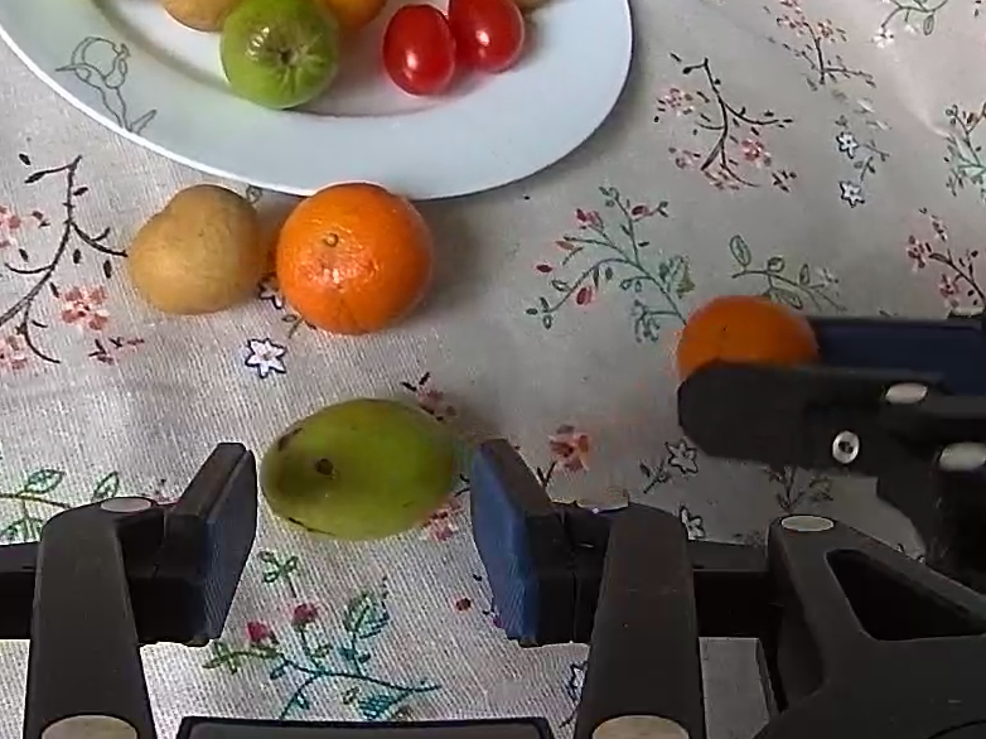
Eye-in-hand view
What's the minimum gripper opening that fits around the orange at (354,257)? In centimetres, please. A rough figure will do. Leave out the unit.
3

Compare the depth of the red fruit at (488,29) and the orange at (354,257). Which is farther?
red fruit

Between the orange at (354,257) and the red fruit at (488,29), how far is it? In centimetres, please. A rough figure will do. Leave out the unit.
9

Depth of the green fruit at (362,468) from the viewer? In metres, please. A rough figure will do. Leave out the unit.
0.17

